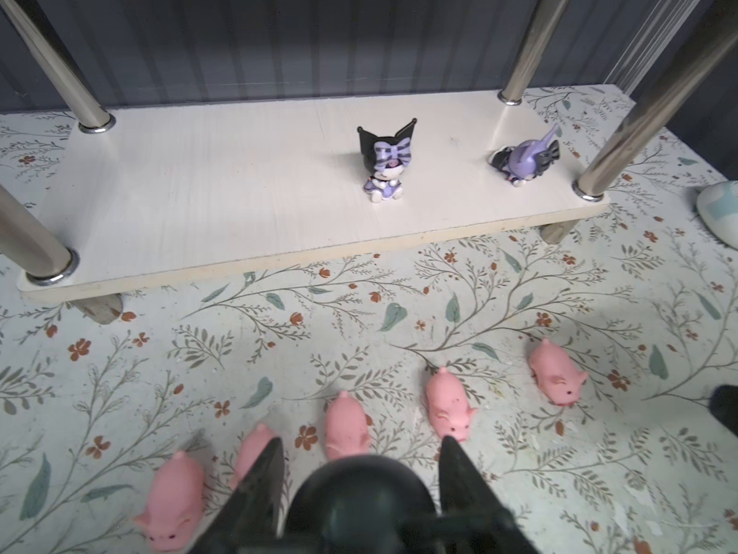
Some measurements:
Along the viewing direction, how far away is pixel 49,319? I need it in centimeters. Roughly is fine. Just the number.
25
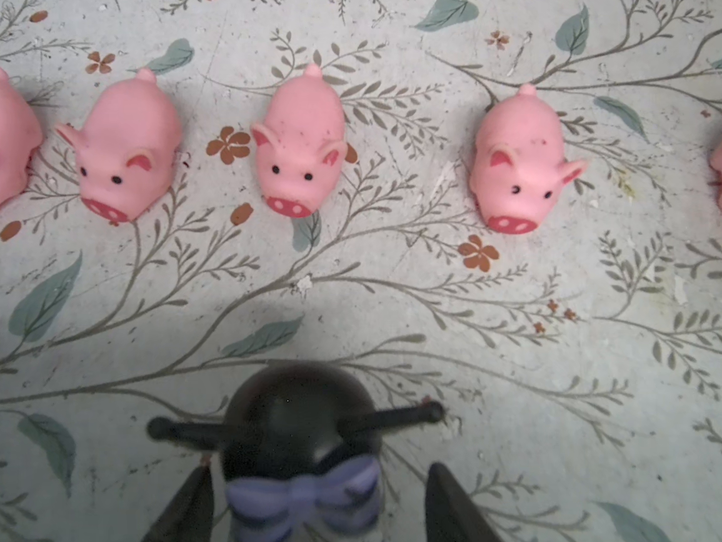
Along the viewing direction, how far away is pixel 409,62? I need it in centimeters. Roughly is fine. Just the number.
19
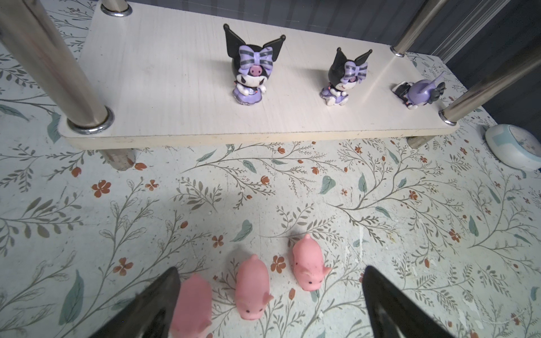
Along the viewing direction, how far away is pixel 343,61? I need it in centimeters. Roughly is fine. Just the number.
20
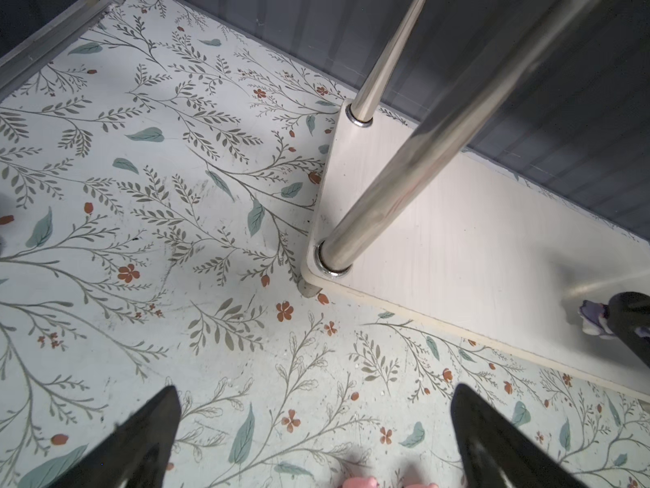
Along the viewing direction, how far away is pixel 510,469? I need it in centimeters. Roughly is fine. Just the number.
7
